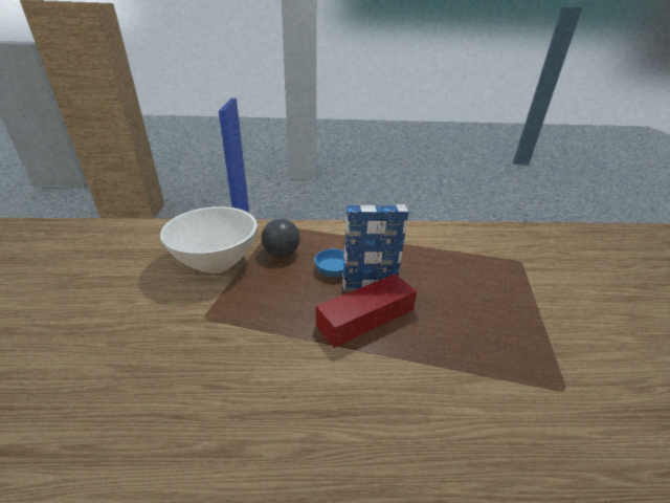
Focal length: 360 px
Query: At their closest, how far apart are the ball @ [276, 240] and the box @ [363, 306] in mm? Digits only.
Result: 157
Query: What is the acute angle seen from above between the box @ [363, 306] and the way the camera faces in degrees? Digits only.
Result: 56
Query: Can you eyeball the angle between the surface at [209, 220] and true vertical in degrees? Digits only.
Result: 24
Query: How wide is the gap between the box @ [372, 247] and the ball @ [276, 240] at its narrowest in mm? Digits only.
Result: 105
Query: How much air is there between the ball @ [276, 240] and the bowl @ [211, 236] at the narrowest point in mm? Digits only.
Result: 14
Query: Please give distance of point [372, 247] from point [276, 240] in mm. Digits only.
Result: 174
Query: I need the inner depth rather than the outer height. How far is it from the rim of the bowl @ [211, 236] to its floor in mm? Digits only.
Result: 71
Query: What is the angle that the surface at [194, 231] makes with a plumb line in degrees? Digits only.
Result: 31
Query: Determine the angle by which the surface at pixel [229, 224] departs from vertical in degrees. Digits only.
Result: 29
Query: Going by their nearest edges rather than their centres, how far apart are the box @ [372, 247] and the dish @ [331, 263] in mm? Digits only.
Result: 8
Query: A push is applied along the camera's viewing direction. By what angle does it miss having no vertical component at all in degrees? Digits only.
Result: 34
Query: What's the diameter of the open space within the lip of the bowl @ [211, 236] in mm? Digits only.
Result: 143
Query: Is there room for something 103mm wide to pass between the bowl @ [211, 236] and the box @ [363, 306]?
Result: Yes
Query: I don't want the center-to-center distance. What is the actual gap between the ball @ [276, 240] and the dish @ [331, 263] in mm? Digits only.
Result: 40
